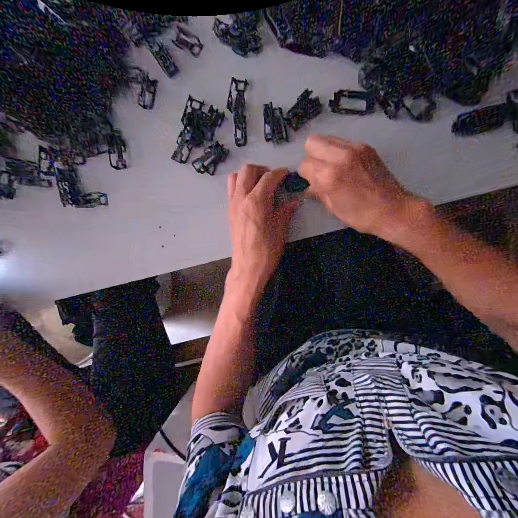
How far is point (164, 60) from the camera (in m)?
0.331
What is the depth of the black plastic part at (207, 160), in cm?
33.3
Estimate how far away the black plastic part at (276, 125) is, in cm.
31.1
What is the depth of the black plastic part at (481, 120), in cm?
28.2
